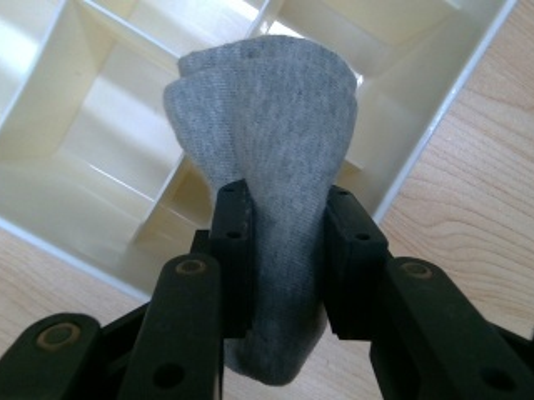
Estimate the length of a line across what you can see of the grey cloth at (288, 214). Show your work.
Real size ~ 7.8 cm
Edge pixels: (247, 40), (318, 338)
Apparent size = sqrt((318 - 247)**2 + (338 - 40)**2) = 306 px
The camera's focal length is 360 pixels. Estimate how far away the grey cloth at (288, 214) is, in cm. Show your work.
Depth = focal length * real size / apparent size = 360 * 7.8 / 306 = 9.2 cm
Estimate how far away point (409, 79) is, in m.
0.129
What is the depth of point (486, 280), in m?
0.187
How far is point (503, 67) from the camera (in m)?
0.173
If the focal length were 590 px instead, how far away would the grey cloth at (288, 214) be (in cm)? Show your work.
Depth = focal length * real size / apparent size = 590 * 7.8 / 306 = 15.0 cm
